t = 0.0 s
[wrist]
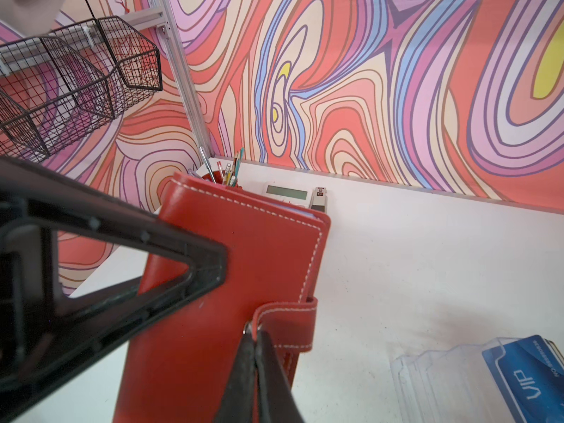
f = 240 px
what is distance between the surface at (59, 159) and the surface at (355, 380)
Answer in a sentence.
A string stretched from the surface at (59, 159) to the surface at (355, 380) would measure 64.3 cm.
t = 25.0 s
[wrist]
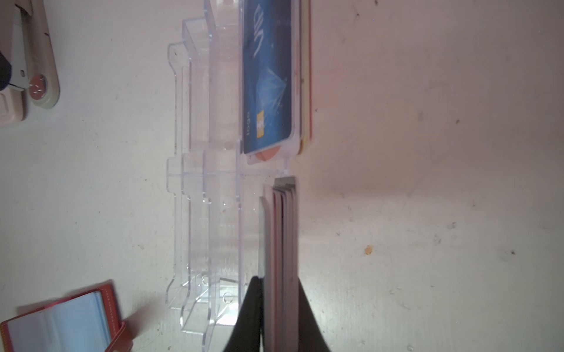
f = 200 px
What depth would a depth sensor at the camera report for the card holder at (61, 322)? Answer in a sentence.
From the lens, the card holder at (61, 322) is about 22.4 cm away.
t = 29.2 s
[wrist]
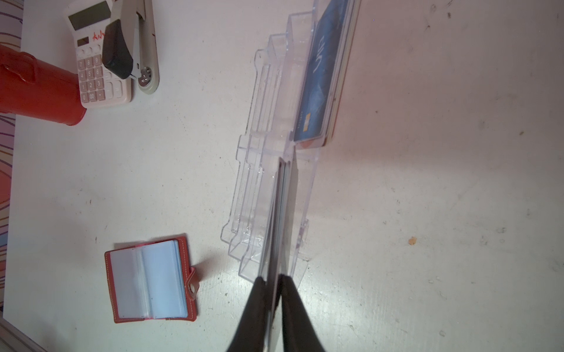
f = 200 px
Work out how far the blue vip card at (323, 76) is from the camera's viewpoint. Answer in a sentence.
From the viewpoint of this photo, the blue vip card at (323, 76) is 21.1 cm away.
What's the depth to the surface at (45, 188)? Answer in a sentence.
The estimated depth of the surface at (45, 188) from the camera is 41.2 cm.
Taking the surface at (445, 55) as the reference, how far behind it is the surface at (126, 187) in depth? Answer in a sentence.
The surface at (126, 187) is farther from the camera than the surface at (445, 55) by 14.5 cm.
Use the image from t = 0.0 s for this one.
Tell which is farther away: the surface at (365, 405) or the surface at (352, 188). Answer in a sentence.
In terms of distance to the camera, between the surface at (365, 405) and the surface at (352, 188) the larger belongs to the surface at (352, 188).
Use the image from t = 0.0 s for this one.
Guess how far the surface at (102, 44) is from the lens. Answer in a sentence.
Judging by eye, the surface at (102, 44) is 44.4 cm from the camera.
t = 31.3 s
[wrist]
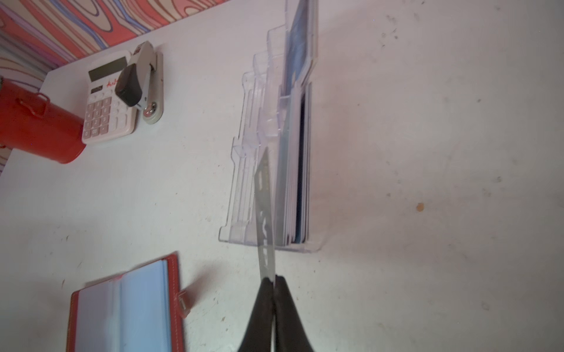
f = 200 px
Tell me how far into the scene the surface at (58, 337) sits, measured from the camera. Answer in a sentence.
The camera sees the surface at (58, 337) at a depth of 26.2 cm.
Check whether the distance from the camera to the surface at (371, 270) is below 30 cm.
Yes
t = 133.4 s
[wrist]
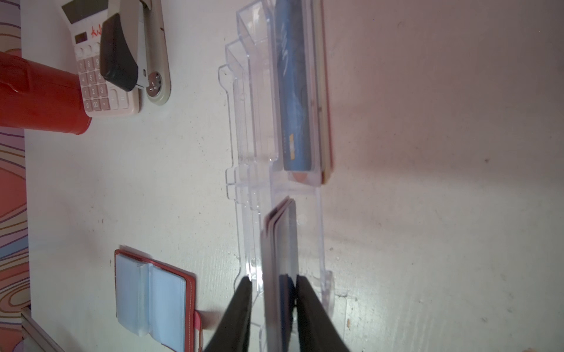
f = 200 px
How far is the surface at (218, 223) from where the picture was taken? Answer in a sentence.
From where the picture was taken, the surface at (218, 223) is about 22.8 cm away.
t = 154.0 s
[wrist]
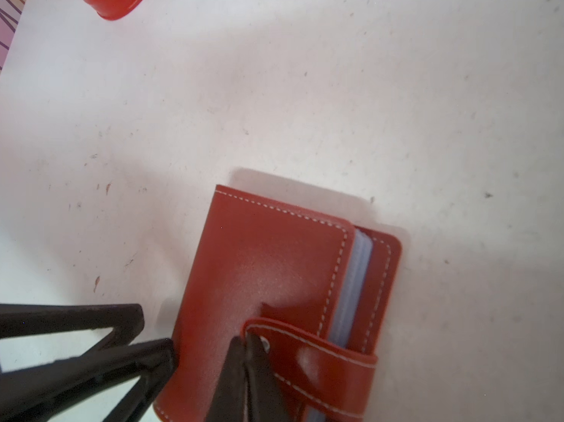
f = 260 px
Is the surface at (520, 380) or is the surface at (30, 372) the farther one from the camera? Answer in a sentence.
In this photo, of the surface at (520, 380) and the surface at (30, 372), the more distant one is the surface at (520, 380).
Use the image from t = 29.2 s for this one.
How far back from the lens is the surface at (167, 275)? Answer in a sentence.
The distance between the lens and the surface at (167, 275) is 27.8 cm.
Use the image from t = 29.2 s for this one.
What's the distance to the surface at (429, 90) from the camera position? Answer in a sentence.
The surface at (429, 90) appears at a camera distance of 18.3 cm.
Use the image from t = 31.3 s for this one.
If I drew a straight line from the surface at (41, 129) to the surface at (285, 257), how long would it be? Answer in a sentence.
The distance from the surface at (41, 129) to the surface at (285, 257) is 44.0 cm.
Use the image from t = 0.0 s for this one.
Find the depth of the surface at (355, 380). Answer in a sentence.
The camera sees the surface at (355, 380) at a depth of 33.0 cm.
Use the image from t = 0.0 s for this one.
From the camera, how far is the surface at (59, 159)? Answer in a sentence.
The surface at (59, 159) appears at a camera distance of 43.5 cm.
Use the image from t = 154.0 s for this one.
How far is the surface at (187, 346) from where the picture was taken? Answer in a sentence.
Judging by eye, the surface at (187, 346) is 11.7 cm from the camera.
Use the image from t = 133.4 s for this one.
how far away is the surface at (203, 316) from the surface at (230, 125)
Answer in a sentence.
Measured point to point, the surface at (230, 125) and the surface at (203, 316) are 21.9 cm apart.
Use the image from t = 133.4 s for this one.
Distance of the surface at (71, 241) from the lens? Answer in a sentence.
The depth of the surface at (71, 241) is 37.1 cm.
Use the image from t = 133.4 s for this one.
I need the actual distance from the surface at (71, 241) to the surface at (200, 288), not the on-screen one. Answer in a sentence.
The vector from the surface at (71, 241) to the surface at (200, 288) has a length of 31.8 cm.
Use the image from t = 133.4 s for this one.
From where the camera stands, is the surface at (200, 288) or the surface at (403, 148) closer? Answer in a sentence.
The nearer to the camera, of the surface at (200, 288) and the surface at (403, 148), is the surface at (403, 148).
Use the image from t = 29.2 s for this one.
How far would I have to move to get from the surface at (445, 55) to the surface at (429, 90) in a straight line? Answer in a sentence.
The 3D distance between the surface at (445, 55) and the surface at (429, 90) comes to 3.1 cm.
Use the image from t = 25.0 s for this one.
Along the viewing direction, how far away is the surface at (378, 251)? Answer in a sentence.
The z-distance from the camera to the surface at (378, 251) is 16.3 cm.
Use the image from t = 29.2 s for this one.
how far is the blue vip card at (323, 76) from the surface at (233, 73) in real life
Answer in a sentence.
The direct distance between the surface at (233, 73) and the blue vip card at (323, 76) works out to 12.0 cm.
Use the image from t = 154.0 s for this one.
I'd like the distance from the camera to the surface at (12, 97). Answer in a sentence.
The scene depth at the surface at (12, 97) is 26.4 cm.
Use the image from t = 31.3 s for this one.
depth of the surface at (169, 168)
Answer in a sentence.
Judging by eye, the surface at (169, 168) is 29.4 cm from the camera.
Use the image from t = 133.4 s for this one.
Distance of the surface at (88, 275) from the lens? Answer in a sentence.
The surface at (88, 275) has a depth from the camera of 35.1 cm.
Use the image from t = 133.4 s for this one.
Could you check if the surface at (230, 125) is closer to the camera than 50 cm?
Yes
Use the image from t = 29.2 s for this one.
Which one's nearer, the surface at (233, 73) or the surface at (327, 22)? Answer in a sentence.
When the surface at (233, 73) and the surface at (327, 22) are compared by distance to the camera, the closer is the surface at (327, 22).
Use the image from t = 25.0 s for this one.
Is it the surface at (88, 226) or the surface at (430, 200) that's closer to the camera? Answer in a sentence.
For the surface at (88, 226) versus the surface at (430, 200), closer to the camera is the surface at (430, 200).
